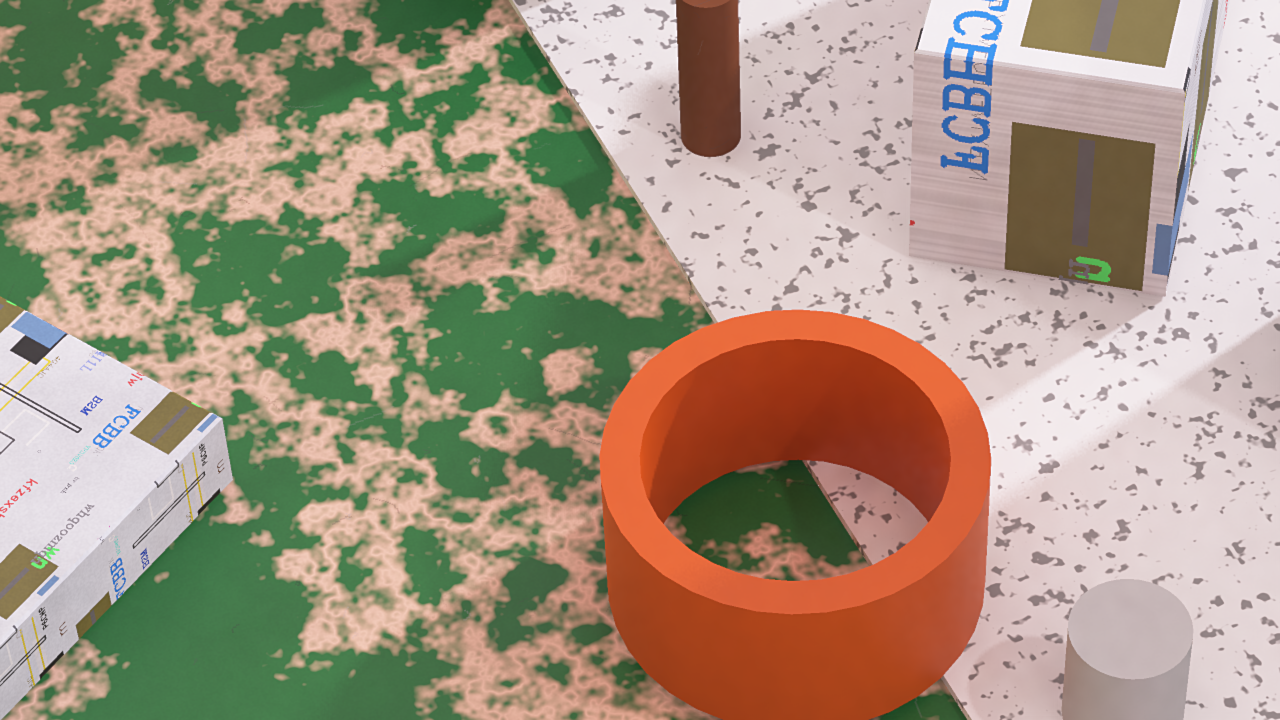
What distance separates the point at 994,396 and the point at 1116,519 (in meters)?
0.051

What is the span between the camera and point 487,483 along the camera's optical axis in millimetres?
1066

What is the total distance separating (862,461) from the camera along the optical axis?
1.058 m

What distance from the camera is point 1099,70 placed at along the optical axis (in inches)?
40.99

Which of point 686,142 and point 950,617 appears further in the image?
point 686,142

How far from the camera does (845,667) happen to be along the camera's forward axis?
39.01 inches

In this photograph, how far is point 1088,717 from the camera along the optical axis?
3.255ft

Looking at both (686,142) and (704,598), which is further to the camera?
(686,142)

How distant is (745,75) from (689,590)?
223mm

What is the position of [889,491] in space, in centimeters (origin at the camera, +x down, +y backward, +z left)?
(3.4, -105.7, -6.4)

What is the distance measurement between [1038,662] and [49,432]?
25.7 centimetres

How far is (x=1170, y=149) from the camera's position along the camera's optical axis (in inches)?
41.43

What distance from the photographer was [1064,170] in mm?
1068

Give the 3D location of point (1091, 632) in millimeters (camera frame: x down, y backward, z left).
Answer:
(65, -983, -108)

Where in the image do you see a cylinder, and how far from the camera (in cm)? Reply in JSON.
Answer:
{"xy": [1127, 654], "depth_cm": 97.9}

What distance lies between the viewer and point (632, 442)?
1.008 meters

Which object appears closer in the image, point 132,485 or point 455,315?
point 132,485

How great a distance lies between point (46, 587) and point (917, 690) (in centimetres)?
21.7
